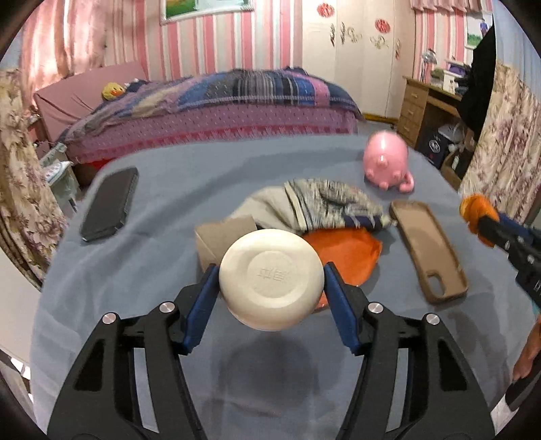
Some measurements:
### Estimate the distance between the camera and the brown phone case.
In this image, the depth of the brown phone case is roughly 19.9 centimetres.

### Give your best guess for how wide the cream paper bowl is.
To grasp the cream paper bowl, the gripper must open about 5.7 centimetres.

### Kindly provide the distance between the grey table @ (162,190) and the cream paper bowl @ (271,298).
Going straight from the grey table to the cream paper bowl covers 25.2 centimetres.

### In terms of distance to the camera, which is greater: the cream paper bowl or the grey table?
Looking at the cream paper bowl and the grey table, the one further back is the grey table.

